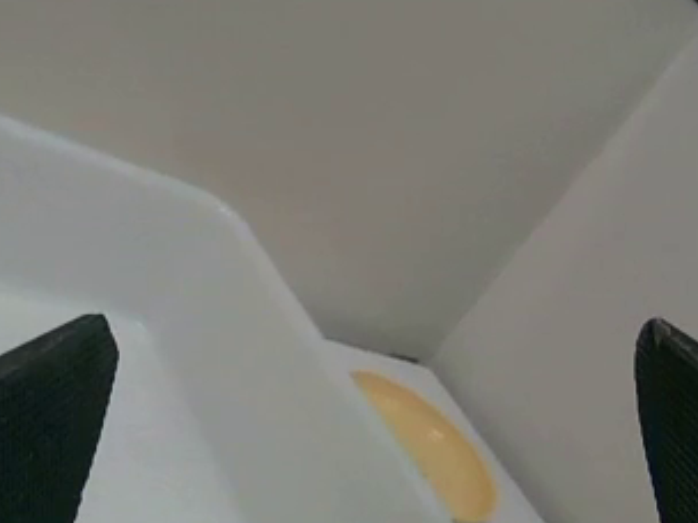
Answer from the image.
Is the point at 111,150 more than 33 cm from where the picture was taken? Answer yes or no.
Yes.

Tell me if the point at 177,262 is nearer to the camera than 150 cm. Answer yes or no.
Yes.

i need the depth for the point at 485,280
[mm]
1151 mm.

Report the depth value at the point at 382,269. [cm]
105.0 cm.

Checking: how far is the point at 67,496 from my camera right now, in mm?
134 mm.

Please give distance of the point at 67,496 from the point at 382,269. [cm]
92.0 cm.

